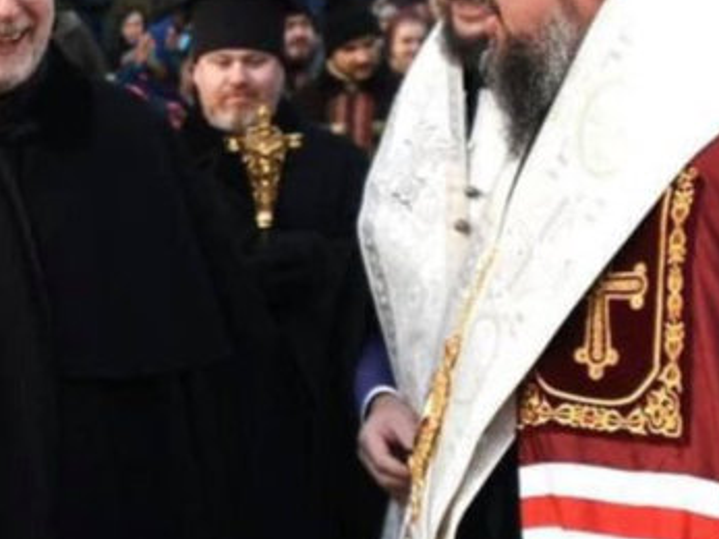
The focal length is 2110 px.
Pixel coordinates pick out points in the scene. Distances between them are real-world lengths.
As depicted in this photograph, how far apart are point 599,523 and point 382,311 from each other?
152cm

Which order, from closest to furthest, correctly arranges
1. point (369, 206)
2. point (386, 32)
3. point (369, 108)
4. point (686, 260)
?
point (686, 260)
point (369, 206)
point (369, 108)
point (386, 32)

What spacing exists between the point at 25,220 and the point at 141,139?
0.41m

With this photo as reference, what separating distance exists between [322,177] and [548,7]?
2.89m

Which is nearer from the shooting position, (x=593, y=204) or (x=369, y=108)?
(x=593, y=204)

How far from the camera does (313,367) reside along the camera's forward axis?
5.63 meters

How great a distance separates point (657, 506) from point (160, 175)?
2.23 metres

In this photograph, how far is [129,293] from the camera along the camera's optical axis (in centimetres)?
505

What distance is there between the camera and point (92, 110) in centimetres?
517

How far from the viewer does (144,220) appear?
5.15m

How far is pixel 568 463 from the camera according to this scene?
3401 millimetres

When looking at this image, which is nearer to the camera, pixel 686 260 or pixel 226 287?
pixel 686 260

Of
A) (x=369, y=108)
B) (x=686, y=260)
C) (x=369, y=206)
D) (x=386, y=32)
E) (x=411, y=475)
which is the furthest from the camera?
(x=386, y=32)

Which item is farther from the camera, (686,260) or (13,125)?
(13,125)

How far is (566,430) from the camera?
341 cm

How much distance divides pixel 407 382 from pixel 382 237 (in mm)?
349

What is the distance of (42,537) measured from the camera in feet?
15.3

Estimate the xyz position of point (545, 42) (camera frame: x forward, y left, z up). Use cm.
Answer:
(358, -31, 38)

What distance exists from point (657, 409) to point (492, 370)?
34cm

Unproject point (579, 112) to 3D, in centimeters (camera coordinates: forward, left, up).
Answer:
(346, -36, 25)

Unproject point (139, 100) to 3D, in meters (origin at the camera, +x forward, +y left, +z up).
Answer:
(5.37, 0.56, 0.43)

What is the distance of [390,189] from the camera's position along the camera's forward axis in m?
4.86

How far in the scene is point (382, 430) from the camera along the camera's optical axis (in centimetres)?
457
